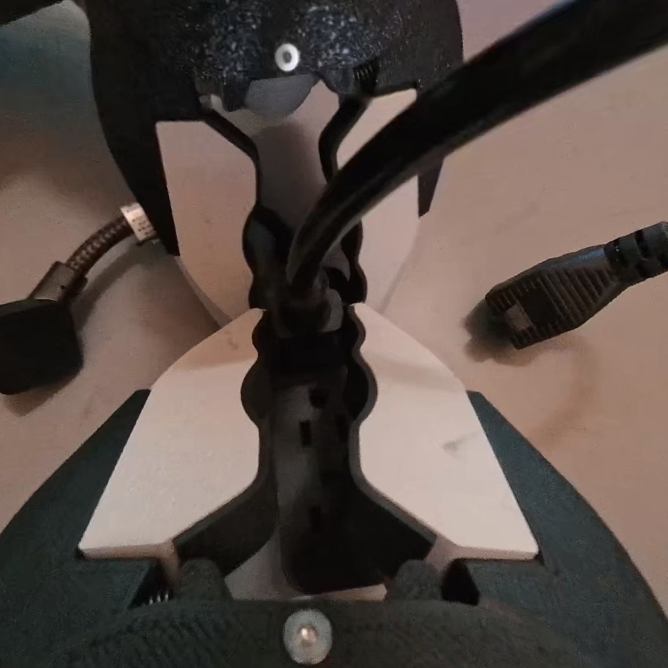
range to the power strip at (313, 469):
16.7 cm
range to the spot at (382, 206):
14.3 cm
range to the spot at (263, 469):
7.4 cm
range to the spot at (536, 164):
23.0 cm
